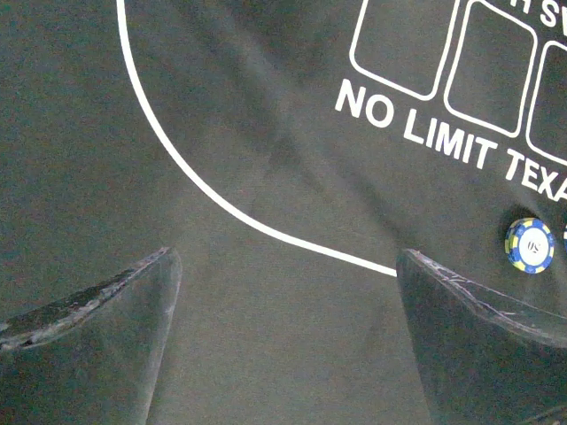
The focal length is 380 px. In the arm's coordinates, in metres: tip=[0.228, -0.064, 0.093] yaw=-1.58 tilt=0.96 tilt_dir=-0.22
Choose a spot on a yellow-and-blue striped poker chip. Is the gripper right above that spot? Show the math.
Yellow-and-blue striped poker chip: at (529, 239)
Going straight down, the gripper lands at: (245, 248)
Error right in the image ≈ 0.213 m
Error up in the image ≈ 0.003 m
Image right, in the arm's axes = (cos(yaw), sin(yaw)) = (cos(-1.58), sin(-1.58)) = (-0.009, -1.000)
Image up, in the arm's axes = (-sin(yaw), cos(yaw)) = (1.000, -0.009)
Move = error right × image right + error up × image up = 0.213 × (-0.009, -1.000) + 0.003 × (1.000, -0.009) = (0.001, -0.213) m
Goal = tip + move = (0.228, -0.064) + (0.001, -0.213) = (0.229, -0.277) m
Length of the move = √(0.001² + (-0.213)²) = 0.213 m
Lined up (within 0.02 m)? 0.213 ≥ 0.02, so no
